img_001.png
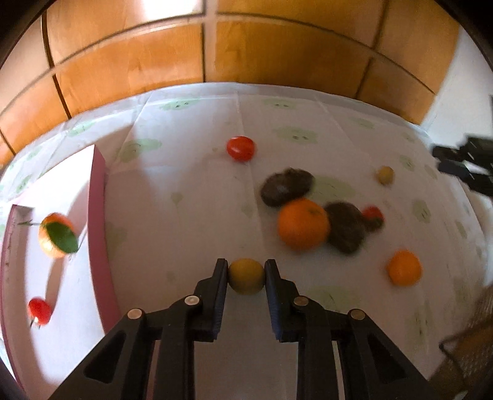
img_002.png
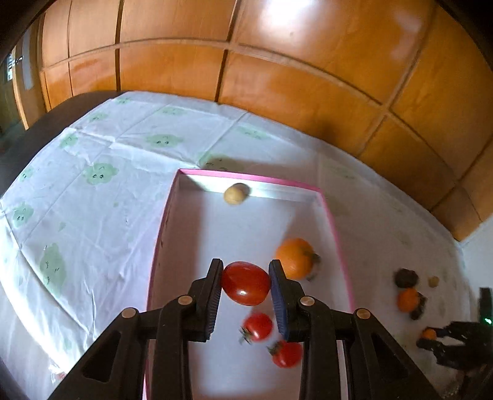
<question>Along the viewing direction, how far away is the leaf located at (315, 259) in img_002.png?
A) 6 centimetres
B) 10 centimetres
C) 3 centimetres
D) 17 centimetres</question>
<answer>D) 17 centimetres</answer>
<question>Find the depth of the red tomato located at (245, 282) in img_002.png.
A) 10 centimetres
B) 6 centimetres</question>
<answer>A) 10 centimetres</answer>
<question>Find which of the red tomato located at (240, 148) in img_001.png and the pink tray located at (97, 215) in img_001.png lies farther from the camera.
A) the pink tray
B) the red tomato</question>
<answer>B) the red tomato</answer>
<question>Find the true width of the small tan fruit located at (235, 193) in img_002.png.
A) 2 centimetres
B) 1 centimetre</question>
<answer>A) 2 centimetres</answer>
